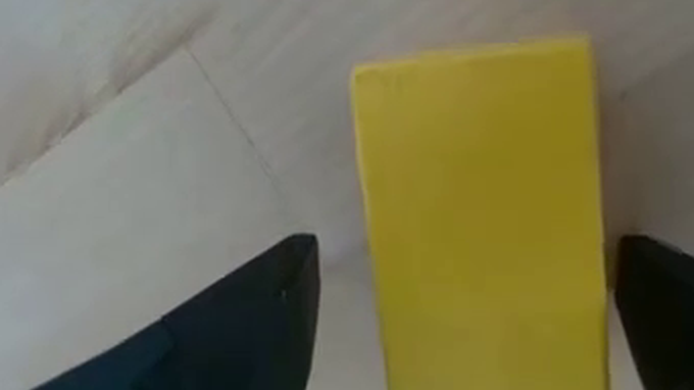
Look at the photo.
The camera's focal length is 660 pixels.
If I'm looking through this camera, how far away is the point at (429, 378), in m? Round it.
~0.09 m
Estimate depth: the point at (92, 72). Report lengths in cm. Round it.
~14 cm
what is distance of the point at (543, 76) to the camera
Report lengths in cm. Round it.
~8 cm
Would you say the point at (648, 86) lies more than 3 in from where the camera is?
yep
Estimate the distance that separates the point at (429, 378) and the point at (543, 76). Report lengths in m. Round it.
~0.04 m
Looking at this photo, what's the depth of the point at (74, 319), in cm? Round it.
~16 cm
